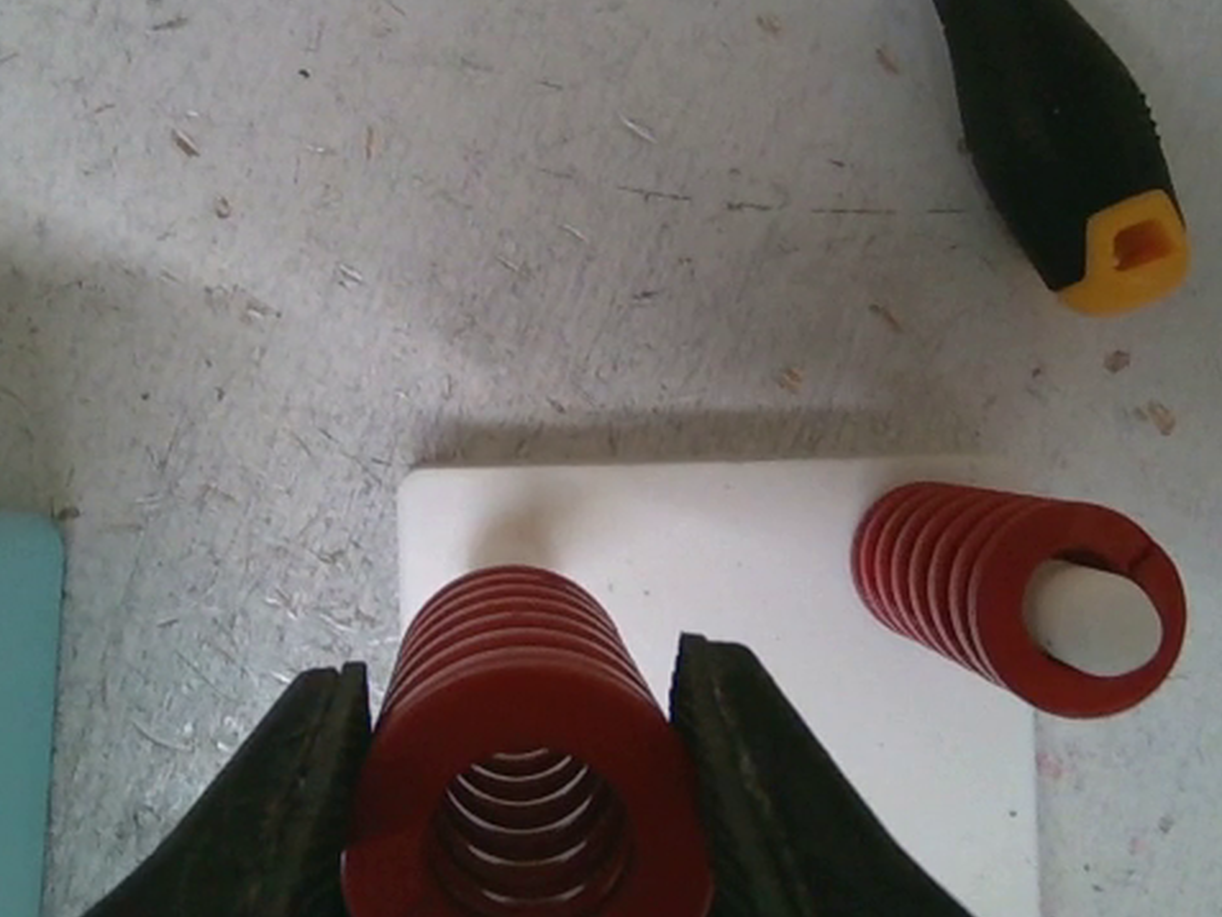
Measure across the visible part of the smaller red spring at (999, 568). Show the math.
Real size: about 5.7 cm
Opposite edges: (877, 503), (1175, 663)
Apparent size = sqrt((1175 - 877)^2 + (663 - 503)^2) = 338 px
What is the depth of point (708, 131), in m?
0.205
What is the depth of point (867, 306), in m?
0.204
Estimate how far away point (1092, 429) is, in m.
0.204
